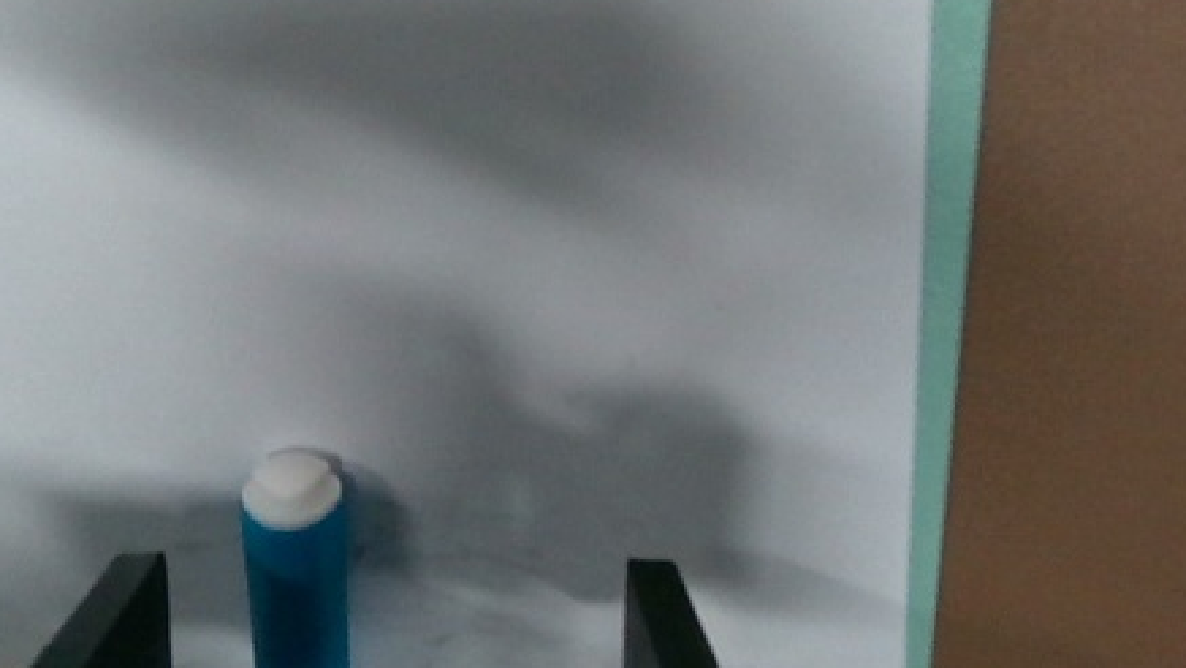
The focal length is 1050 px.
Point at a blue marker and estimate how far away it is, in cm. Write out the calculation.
Pixel: (297, 655)
Edges: (255, 666), (352, 658)
Apparent size = √((352 - 255)² + (666 - 658)²) = 97 px
Physical size ≈ 1.5 cm
Distance from the camera = focal length × physical size / apparent size = 1050 × 1.5 / 97 = 16.2 cm
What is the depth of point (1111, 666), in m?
0.178
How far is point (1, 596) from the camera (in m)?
0.178
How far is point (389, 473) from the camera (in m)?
0.168
